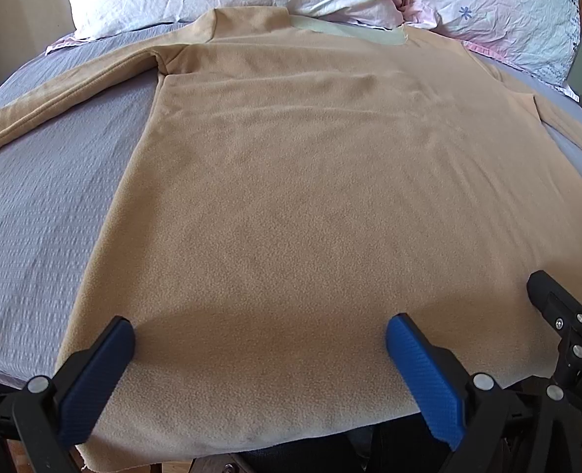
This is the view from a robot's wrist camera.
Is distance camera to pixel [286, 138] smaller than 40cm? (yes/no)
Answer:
yes
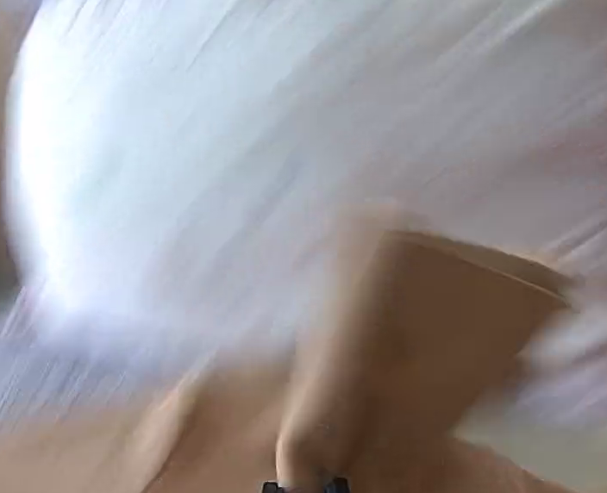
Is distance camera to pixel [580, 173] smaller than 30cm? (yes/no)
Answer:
yes
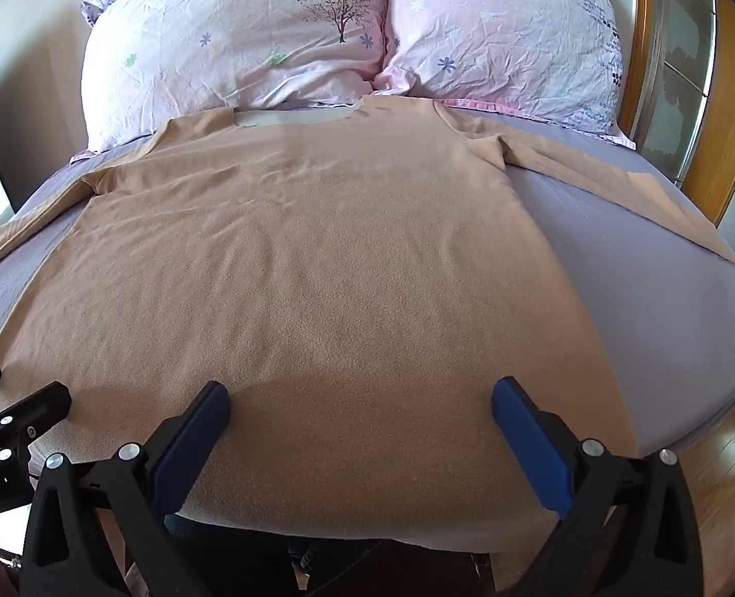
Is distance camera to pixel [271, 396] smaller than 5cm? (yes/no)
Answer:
no
